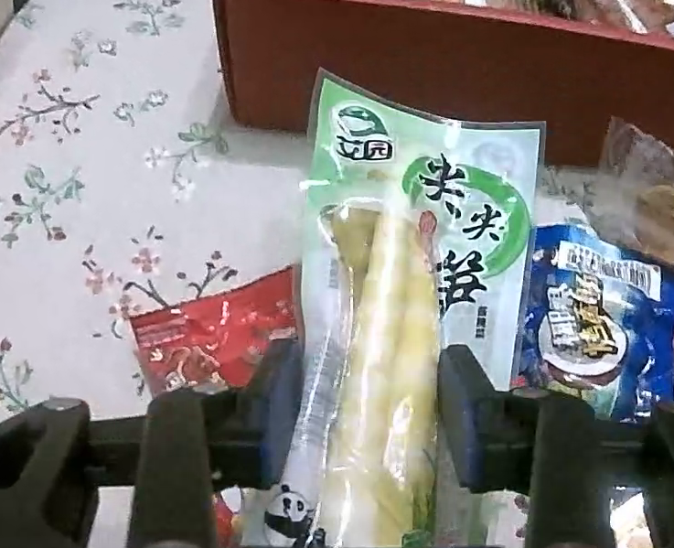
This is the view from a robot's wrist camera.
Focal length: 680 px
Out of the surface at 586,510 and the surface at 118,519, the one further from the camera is the surface at 118,519.
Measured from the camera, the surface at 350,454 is fourteen centimetres away.
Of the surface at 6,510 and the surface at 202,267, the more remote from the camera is the surface at 202,267.
